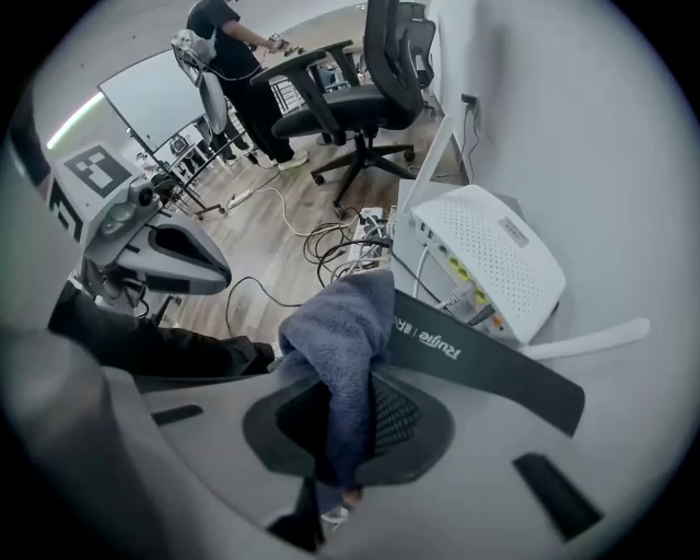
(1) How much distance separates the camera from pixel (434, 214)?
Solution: about 16.1 cm
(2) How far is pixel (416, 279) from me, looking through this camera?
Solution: about 17.0 cm
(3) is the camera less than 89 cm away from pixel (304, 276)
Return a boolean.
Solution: true
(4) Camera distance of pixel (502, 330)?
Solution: about 11.6 cm
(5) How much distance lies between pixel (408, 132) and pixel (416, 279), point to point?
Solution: about 157.4 cm
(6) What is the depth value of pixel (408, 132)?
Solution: about 107.6 cm
